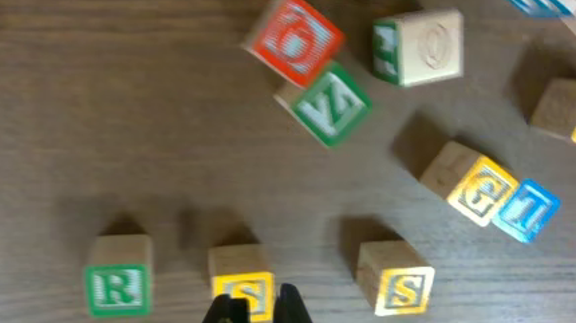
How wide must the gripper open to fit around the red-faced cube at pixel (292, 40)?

Best guess: 1.4 in.

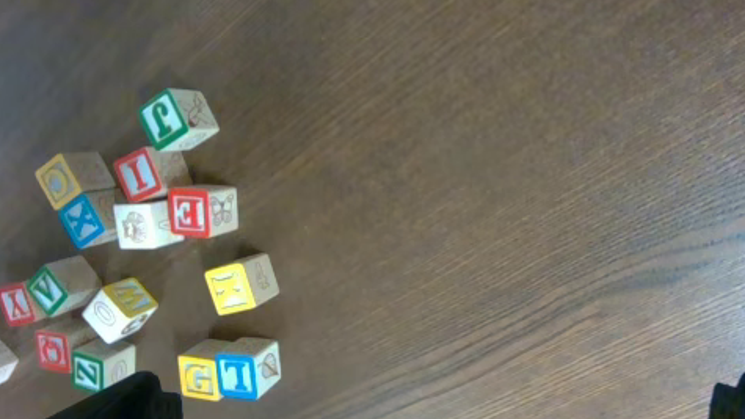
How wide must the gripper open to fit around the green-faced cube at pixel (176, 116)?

Best guess: 1.6 in.

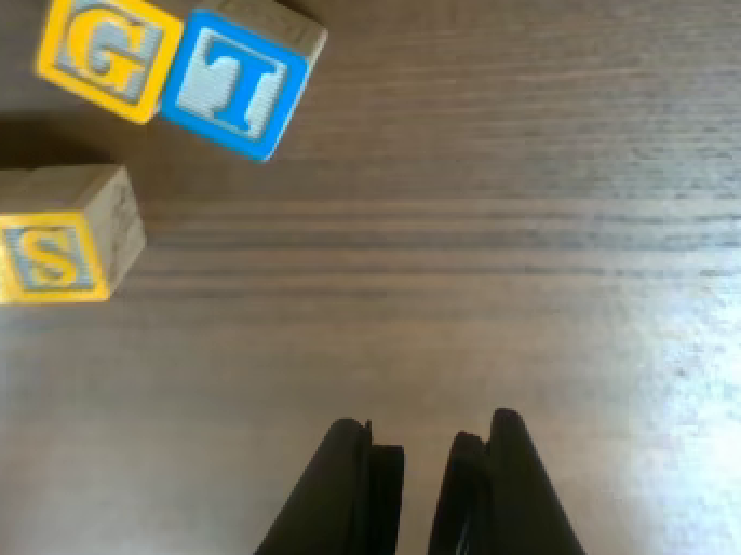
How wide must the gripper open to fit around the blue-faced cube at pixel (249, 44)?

Best guess: 1.2 in.

